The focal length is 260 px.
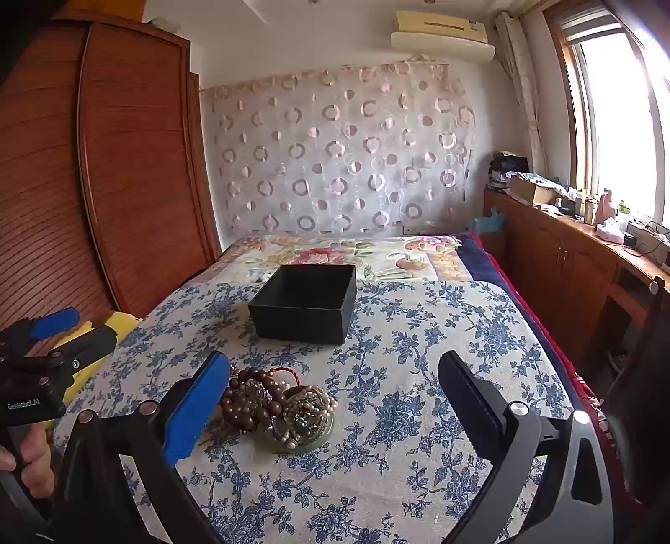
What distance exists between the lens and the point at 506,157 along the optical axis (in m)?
1.542

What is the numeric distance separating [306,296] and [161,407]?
368 millimetres

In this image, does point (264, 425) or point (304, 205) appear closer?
point (264, 425)

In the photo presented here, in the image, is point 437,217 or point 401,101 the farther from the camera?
point 437,217

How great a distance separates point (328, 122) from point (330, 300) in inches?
75.91

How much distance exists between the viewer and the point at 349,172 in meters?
1.999

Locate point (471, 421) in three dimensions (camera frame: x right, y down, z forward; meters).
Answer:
(0.048, 0.048, 0.071)

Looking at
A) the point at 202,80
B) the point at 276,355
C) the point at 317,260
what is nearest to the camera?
the point at 276,355

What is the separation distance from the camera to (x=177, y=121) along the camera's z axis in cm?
97.8

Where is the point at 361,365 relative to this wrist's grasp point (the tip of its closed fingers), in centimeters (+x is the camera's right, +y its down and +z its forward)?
(3.2, 6.3, 16.7)

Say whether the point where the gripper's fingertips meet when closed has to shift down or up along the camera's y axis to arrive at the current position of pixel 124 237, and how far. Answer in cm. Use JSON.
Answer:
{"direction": "up", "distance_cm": 21.6}

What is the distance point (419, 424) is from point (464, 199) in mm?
2184

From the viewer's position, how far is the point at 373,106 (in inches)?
67.03

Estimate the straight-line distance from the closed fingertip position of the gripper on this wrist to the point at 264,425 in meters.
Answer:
0.142

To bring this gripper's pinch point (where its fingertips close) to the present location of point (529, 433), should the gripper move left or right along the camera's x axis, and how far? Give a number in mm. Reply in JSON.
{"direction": "right", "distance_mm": 56}

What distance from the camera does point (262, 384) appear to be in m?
0.247

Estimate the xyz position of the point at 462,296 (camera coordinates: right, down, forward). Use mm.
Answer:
(217, 24, 398)

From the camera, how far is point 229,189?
2.150m

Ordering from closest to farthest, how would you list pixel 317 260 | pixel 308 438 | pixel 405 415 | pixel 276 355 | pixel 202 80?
pixel 308 438 < pixel 405 415 < pixel 276 355 < pixel 317 260 < pixel 202 80

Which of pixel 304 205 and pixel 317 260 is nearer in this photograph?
pixel 317 260

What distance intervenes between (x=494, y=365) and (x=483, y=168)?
7.138 ft

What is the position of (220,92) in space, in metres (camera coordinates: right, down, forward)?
(-1.034, -1.728, 1.704)

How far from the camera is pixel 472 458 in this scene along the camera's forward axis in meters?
0.167

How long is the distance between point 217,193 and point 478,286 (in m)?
2.384

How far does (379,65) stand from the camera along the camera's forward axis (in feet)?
4.966

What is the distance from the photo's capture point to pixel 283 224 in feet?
7.433

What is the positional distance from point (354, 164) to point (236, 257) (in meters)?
1.259
